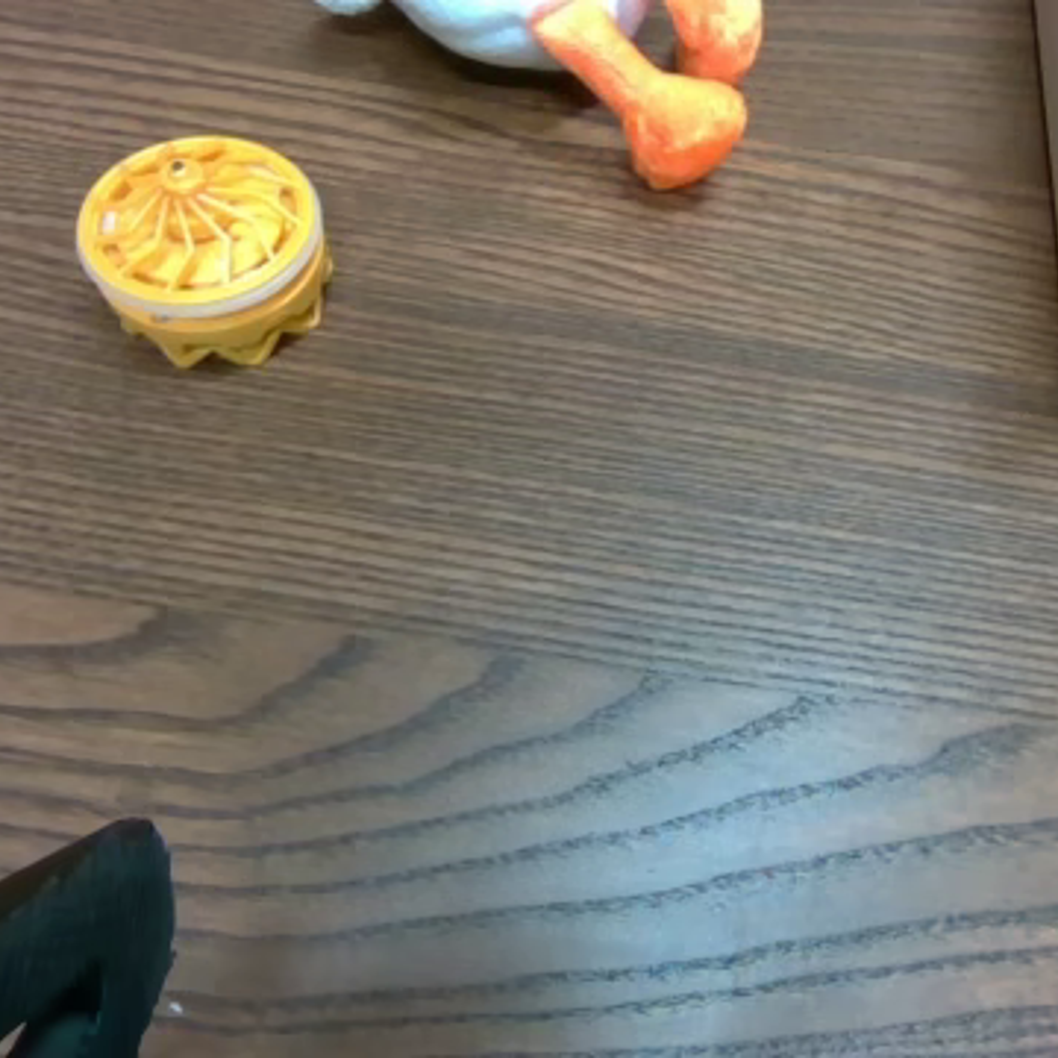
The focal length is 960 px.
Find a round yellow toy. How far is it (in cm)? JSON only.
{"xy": [204, 251], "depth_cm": 20.2}
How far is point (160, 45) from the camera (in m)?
0.263
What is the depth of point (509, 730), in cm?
19.0
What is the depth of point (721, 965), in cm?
17.5
